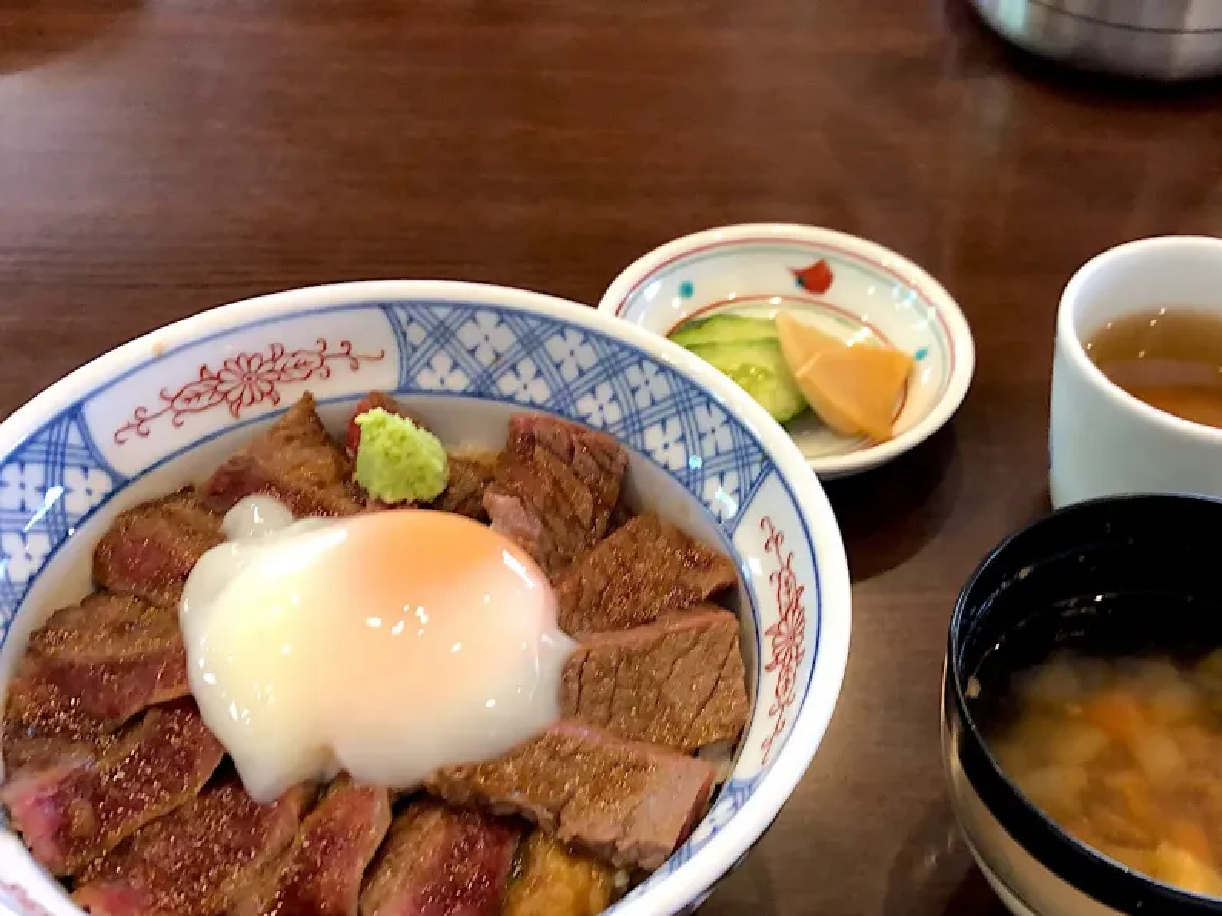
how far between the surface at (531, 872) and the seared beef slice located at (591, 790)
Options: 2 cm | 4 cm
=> 2 cm
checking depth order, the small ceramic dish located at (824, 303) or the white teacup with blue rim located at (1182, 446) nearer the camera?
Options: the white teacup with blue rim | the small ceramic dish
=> the white teacup with blue rim
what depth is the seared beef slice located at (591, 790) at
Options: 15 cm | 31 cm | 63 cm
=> 31 cm
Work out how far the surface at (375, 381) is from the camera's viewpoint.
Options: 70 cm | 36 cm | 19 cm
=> 36 cm
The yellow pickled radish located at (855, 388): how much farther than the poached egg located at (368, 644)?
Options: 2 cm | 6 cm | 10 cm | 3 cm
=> 10 cm
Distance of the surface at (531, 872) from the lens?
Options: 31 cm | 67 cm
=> 31 cm
